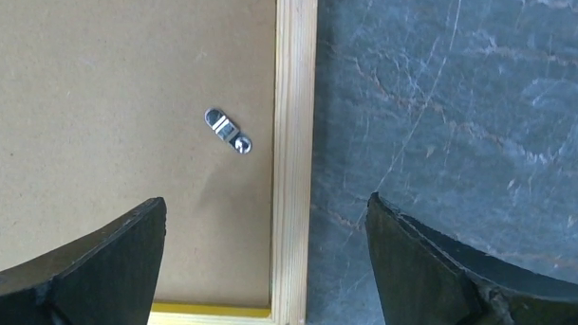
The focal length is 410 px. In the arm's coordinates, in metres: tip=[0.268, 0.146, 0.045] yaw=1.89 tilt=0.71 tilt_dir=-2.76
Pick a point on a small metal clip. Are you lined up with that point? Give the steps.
Small metal clip: at (216, 119)
Where the gripper would land if lowered straight down: (269, 184)
Error right in the image ≈ -0.023 m
Error up in the image ≈ 0.029 m
Image right, in the arm's axes = (cos(yaw), sin(yaw)) = (cos(1.89), sin(1.89)) = (-0.314, 0.949)
Image up, in the arm's axes = (-sin(yaw), cos(yaw)) = (-0.949, -0.314)
Move = error right × image right + error up × image up = -0.023 × (-0.314, 0.949) + 0.029 × (-0.949, -0.314) = (-0.020, -0.031) m
Target = tip + move = (0.268, 0.146) + (-0.020, -0.031) = (0.248, 0.115) m
Length of the move = √((-0.020)² + (-0.031)²) = 0.037 m
Lined up (within 0.02 m)? 0.037 ≥ 0.02, so no
